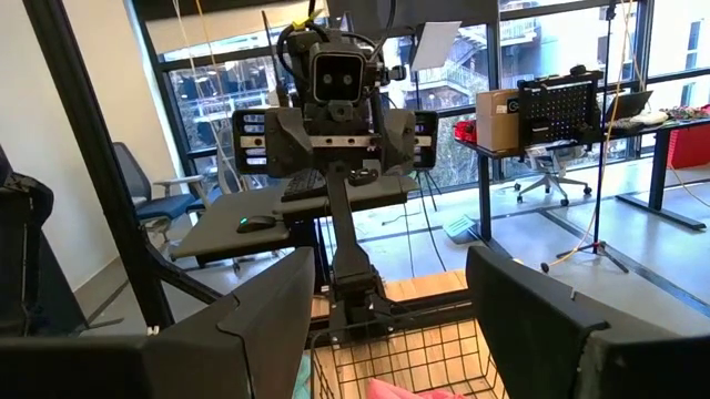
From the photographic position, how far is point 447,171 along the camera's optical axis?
3.679m

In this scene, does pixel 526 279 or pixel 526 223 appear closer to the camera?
pixel 526 279

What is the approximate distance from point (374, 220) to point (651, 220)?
88.69 inches

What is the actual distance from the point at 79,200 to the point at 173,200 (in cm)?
71.6

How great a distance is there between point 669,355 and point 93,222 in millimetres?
3907

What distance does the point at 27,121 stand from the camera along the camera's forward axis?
257.5cm

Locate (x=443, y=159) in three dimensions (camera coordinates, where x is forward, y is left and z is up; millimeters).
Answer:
(3641, -823, 408)

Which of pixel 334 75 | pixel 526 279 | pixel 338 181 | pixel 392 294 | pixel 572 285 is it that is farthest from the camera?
pixel 572 285

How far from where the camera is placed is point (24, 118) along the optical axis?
8.428 ft

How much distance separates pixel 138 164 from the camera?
10.697 feet

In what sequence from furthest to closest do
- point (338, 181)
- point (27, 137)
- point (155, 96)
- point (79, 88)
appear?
1. point (155, 96)
2. point (27, 137)
3. point (338, 181)
4. point (79, 88)

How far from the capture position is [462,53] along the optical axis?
340.3 cm

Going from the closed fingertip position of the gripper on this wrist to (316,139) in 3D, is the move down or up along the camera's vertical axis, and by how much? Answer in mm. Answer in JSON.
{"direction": "up", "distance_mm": 73}

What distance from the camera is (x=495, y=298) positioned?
3.45 inches

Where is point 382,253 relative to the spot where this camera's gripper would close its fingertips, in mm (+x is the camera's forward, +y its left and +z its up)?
(2721, -149, -407)

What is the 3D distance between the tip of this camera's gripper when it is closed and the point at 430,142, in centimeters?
25.3

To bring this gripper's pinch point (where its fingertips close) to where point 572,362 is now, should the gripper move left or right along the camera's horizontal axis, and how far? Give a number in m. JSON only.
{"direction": "right", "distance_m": 0.026}

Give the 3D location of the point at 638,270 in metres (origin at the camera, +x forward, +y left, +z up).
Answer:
(2.185, -1.701, -0.442)

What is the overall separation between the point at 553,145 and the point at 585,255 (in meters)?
0.815

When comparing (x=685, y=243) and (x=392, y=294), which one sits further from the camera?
(x=685, y=243)

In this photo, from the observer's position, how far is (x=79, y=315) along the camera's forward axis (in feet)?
8.028

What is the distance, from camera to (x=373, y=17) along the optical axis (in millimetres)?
3194

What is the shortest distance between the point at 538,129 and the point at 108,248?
3.729 metres

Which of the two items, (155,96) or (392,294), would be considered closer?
(392,294)

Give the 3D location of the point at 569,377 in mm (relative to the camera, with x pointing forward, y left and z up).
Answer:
(62, -36, -31)

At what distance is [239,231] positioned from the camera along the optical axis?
117.6cm

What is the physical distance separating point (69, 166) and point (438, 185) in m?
3.290
